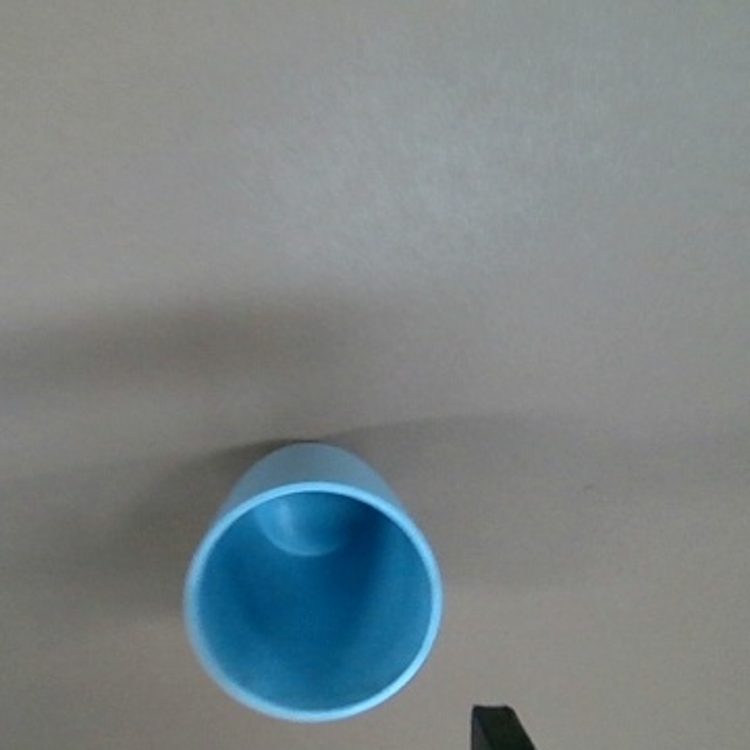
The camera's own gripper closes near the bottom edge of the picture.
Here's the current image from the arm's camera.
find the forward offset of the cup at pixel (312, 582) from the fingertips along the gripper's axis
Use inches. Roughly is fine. Roughly 7 in.
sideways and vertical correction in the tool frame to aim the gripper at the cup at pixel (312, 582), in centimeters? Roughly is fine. Right by 2 cm, then down by 2 cm.
